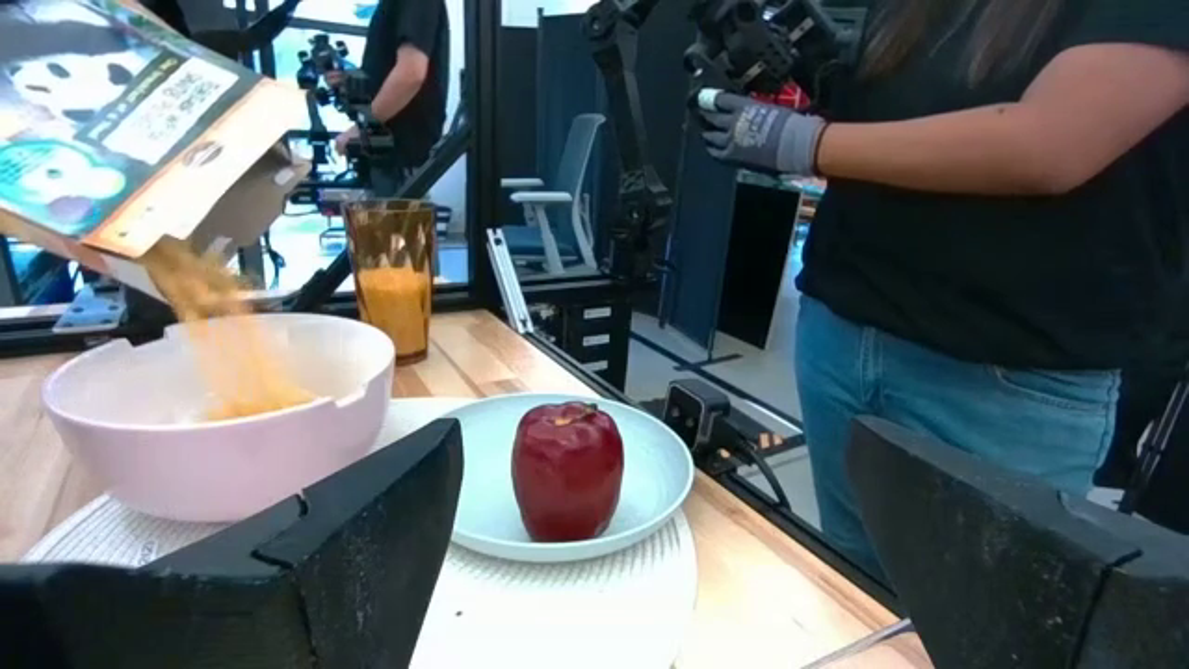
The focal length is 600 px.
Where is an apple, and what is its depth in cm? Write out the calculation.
Pixel: (567, 448)
Edge pixels: (567, 404), (567, 539)
Span in pixels = 539 - 404 = 135 px
Physical span ≈ 7.8 cm
Distance from the camera = focal length · physical span / span in pixels = 600 · 7.8 / 135 = 34.7 cm
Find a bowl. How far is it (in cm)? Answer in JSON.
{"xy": [188, 467], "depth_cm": 30.7}
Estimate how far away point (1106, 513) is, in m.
0.069
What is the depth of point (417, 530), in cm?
8.7
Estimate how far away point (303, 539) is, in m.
0.064
